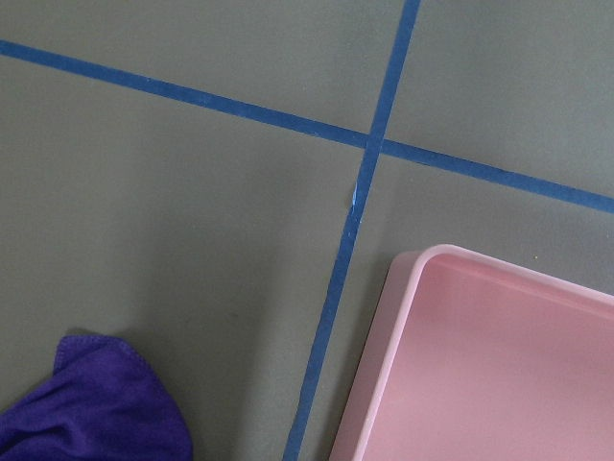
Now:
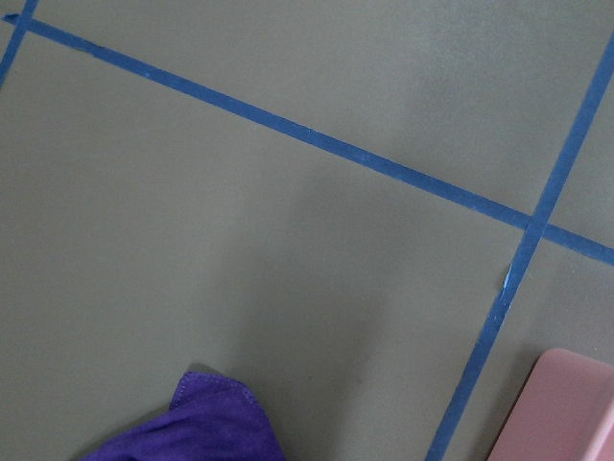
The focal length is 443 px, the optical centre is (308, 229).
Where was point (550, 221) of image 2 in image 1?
[385, 136]
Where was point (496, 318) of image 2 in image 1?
[350, 234]
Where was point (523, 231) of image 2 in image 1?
[363, 150]
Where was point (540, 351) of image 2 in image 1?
[392, 257]
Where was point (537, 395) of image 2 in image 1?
[386, 294]
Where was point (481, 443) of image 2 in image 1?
[352, 350]
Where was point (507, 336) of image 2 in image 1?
[361, 249]
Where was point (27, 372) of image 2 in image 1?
out of view
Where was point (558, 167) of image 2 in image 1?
[386, 85]
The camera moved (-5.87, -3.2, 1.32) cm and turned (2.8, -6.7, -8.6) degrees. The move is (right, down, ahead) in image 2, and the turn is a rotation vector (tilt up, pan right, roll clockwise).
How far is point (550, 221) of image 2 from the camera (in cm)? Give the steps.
Same point in image 1: (385, 136)
Lens distortion: small
With the camera's turn undone = (385, 136) rotated by (-2.8, 6.7, 8.6) degrees = (451, 173)
Disparity in x = 451 − 550 = -99 px
Pixels from centre = 451 − 308 = 143 px
Depth = (focal length × move right − pixels from centre × move ahead) ÷ disparity = (443 × (-5.87) − 143 × 1.32) ÷ (-99) = (-2600.41 − 188.76) ÷ (-99) = -2789.17 ÷ (-99) = 28.2 cm
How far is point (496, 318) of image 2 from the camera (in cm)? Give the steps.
Same point in image 1: (350, 234)
Lens distortion: small
With the camera's turn undone = (350, 234) rotated by (-2.8, 6.7, 8.6) degrees = (400, 266)
Disparity in x = 400 − 496 = -96 px
Pixels from centre = 400 − 308 = 92 px
Depth = (focal length × move right − pixels from centre × move ahead) ÷ disparity = (443 × (-5.87) − 92 × 1.32) ÷ (-96) = (-2600.41 − 121.44) ÷ (-96) = -2721.85 ÷ (-96) = 28.4 cm
